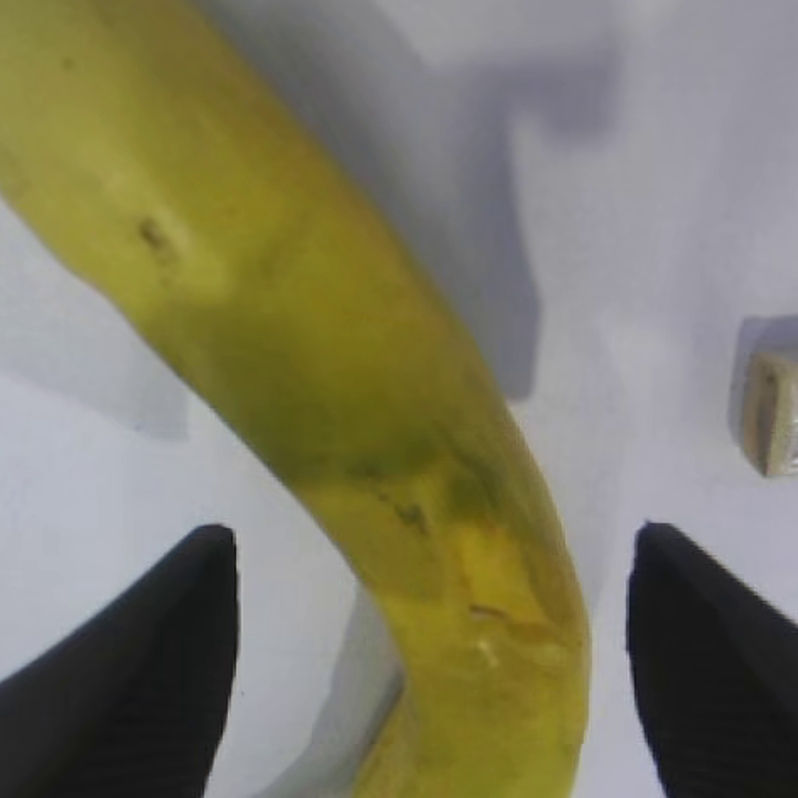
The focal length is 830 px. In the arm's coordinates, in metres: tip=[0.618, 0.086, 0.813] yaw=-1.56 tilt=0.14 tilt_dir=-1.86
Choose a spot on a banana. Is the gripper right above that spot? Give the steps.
Banana: pixel (107, 110)
Spot straight below the gripper: (437, 583)
Error right in the image: about -0.037 m
Error up in the image: about 0.065 m
Image right, in the arm's axes = (cos(yaw), sin(yaw)) = (cos(-1.56), sin(-1.56)) = (0.011, -1.000)
Image up, in the arm's axes = (-sin(yaw), cos(yaw)) = (1.000, 0.011)
Move = error right * image right + error up * image up = -0.037 * (0.011, -1.000) + 0.065 * (1.000, 0.011) = (0.065, 0.038) m
New position = tip + move = (0.618, 0.086) + (0.065, 0.038) = (0.683, 0.124) m
Distance to move = sqrt(0.065^2 + 0.038^2) = 0.075 m
Lined up (within 0.02 m)? 0.075 >= 0.02, so no
